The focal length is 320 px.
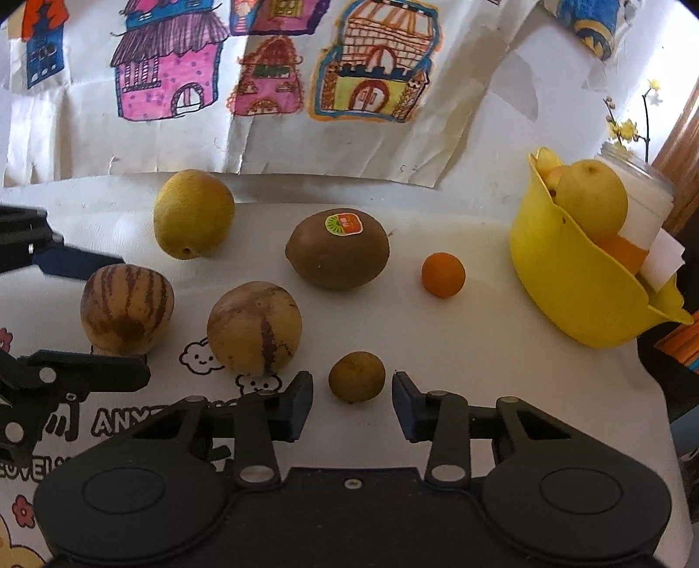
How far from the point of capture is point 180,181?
0.560 ft

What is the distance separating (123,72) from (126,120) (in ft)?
0.115

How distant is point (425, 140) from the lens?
240mm

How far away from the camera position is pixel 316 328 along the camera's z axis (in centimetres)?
19.4

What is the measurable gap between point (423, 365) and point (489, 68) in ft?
0.769

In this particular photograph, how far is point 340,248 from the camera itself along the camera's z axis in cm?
18.2

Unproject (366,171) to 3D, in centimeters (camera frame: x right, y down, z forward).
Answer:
(1.1, -10.5, 25.2)

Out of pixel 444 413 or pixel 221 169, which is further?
pixel 221 169

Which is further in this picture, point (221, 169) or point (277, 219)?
point (277, 219)

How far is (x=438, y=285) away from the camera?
0.228m

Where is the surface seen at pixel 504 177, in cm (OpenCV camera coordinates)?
(15.8, -12.9, 29.6)

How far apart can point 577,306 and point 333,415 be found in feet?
0.652

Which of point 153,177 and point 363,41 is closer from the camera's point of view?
point 363,41

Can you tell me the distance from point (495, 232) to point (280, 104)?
24.5cm

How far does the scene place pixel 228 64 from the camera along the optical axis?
0.149 metres

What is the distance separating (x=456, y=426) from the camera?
7.5 cm

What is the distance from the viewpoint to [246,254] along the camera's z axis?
214 mm

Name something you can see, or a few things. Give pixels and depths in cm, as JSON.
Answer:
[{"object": "yellow basket", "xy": [572, 284], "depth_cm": 20.3}, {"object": "small brown-green fruit", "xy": [357, 376], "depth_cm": 15.8}, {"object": "small orange", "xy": [442, 274], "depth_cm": 22.6}, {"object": "yellow pear", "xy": [194, 214], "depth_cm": 16.7}, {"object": "sticker", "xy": [344, 223], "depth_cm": 18.4}, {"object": "wall", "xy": [280, 78], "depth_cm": 16.7}]
